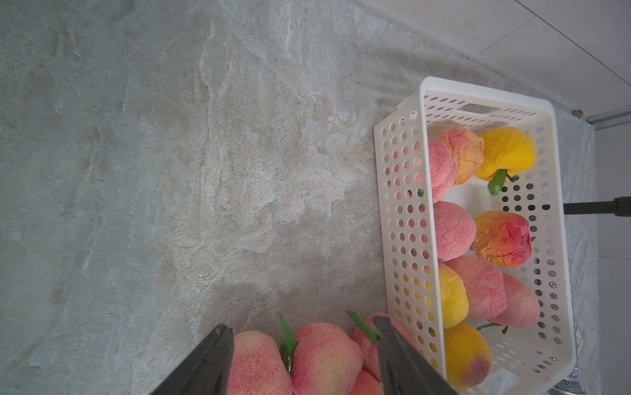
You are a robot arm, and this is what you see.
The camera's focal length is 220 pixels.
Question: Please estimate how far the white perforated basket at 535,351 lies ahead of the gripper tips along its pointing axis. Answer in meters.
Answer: 0.130 m along the approach axis.

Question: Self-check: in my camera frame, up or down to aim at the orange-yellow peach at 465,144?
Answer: Move the hand up.

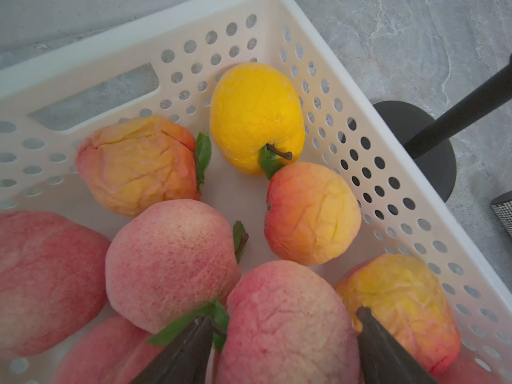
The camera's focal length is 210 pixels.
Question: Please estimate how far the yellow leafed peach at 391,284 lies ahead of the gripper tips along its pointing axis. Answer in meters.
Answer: 0.027 m along the approach axis.

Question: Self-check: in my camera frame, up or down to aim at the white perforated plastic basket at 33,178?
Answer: Move the hand up.

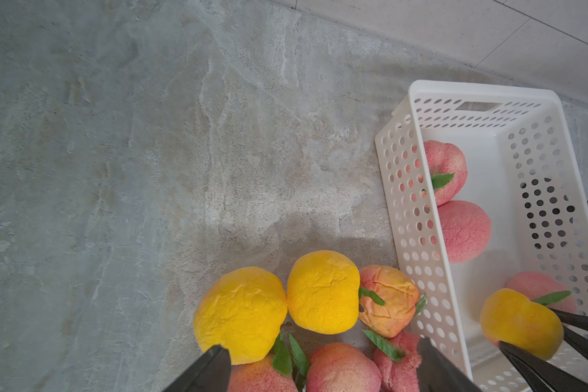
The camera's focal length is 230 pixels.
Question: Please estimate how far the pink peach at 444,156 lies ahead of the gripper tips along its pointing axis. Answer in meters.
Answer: 0.188 m along the approach axis.

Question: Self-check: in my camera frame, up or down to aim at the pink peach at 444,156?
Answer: Move the hand up.

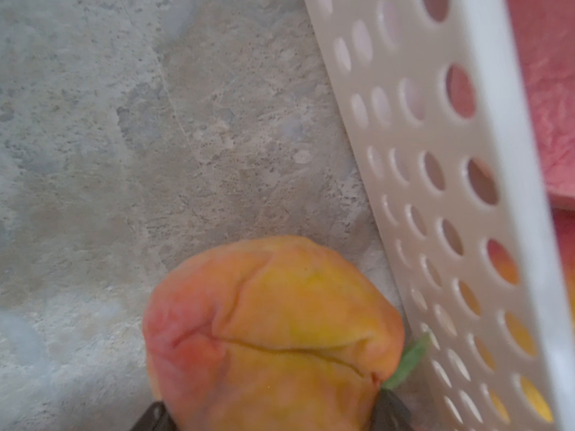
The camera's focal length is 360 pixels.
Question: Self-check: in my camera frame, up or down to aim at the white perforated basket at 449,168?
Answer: Move the hand up.

